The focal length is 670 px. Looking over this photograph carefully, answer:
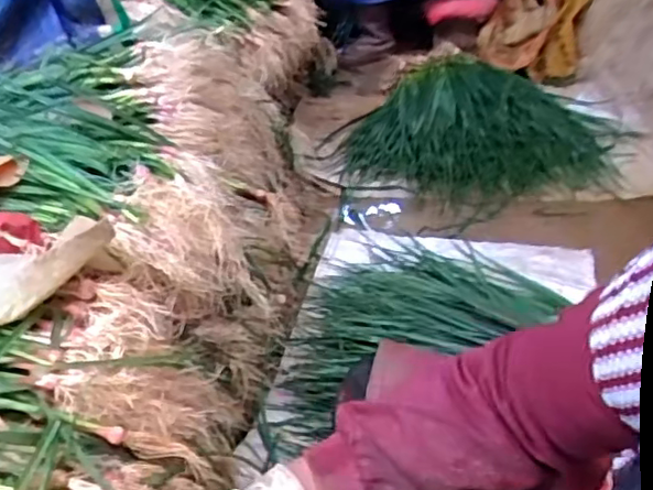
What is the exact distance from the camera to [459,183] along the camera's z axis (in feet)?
5.137

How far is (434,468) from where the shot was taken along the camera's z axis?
0.451 meters

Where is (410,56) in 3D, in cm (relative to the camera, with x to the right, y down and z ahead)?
(25.6, -57.7, 204.4)

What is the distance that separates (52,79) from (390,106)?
1.014m

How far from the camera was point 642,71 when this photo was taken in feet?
5.871

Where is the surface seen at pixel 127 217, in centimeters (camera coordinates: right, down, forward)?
(-22.1, -3.1, 74.0)

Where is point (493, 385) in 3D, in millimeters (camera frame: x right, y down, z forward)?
(112, 94, 447)

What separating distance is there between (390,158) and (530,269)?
508mm

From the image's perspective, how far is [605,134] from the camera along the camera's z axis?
1740 mm

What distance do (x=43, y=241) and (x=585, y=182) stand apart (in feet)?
4.220

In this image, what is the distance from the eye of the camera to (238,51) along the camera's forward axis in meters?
1.410

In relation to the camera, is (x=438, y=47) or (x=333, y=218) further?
(x=438, y=47)

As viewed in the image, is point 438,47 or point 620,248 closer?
point 620,248

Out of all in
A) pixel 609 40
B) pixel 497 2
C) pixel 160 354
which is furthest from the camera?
pixel 497 2

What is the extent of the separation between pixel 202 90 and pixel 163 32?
0.180 m

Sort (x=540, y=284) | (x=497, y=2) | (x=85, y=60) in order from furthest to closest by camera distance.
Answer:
(x=497, y=2), (x=540, y=284), (x=85, y=60)

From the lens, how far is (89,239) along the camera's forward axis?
2.040 ft

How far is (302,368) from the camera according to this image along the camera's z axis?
3.617 ft

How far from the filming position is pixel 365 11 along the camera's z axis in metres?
2.163

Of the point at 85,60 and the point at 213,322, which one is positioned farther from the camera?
the point at 85,60

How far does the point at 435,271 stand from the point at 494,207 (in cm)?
36.2

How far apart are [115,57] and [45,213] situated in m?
0.490

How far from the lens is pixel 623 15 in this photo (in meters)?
1.986
